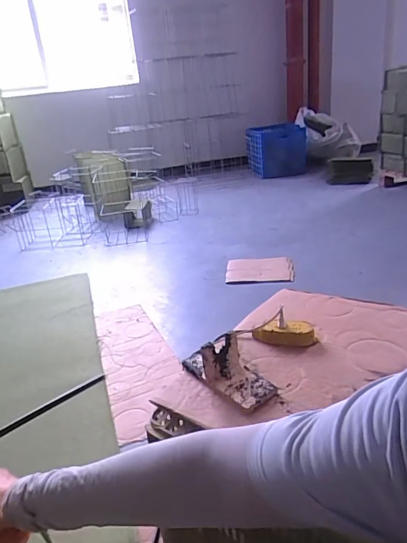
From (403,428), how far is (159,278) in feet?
5.931

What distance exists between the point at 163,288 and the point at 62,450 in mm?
998

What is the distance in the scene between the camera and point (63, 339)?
1.567 m

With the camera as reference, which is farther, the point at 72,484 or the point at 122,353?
the point at 122,353

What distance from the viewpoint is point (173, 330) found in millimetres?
1629

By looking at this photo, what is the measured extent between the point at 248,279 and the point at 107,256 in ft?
2.922

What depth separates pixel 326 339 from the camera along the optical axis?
0.914 meters

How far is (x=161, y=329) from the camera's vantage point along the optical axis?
1.649 metres

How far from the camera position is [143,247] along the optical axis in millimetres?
2486

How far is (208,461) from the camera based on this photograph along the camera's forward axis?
15.62 inches

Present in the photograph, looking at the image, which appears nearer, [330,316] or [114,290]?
[330,316]

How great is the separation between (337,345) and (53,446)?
2.397ft

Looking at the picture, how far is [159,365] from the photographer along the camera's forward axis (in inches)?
56.08

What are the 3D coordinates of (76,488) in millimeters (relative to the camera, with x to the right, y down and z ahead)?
(-129, 220, 425)

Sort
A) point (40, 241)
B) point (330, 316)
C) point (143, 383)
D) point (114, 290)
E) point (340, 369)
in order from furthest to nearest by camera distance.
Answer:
point (40, 241)
point (114, 290)
point (143, 383)
point (330, 316)
point (340, 369)

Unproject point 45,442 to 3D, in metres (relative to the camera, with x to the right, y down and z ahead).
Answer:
(-0.392, 0.425, 1.042)

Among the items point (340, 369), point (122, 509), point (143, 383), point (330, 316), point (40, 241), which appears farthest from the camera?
point (40, 241)

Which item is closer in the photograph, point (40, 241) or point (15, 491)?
point (15, 491)

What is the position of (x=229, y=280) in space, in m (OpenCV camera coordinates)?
(0.123, 0.041, 1.985)

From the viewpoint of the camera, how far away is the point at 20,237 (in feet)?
8.984

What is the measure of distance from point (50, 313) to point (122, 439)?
828mm

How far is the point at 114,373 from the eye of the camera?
141.1 centimetres

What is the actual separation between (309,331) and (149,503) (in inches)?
22.21
